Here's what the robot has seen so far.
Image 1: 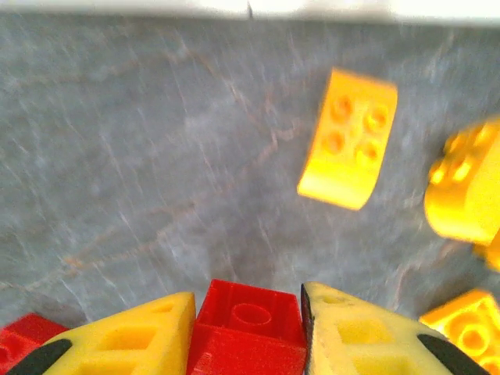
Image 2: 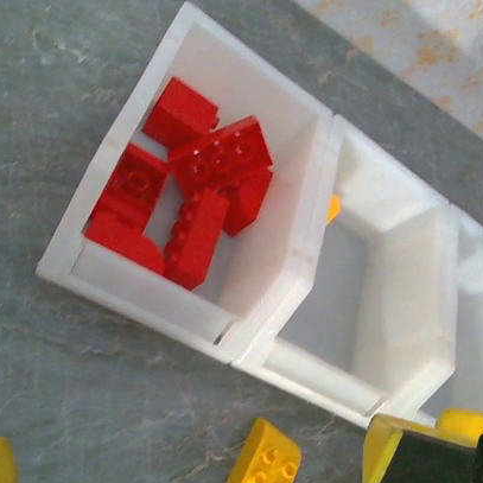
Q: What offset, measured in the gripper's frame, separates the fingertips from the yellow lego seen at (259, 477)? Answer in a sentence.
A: Reaching the yellow lego seen at (259, 477) means the fingers travel 11mm right, 147mm down and 127mm forward.
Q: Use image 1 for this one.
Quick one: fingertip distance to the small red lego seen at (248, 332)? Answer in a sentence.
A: The distance separating the small red lego seen at (248, 332) from the fingertips is 9mm.
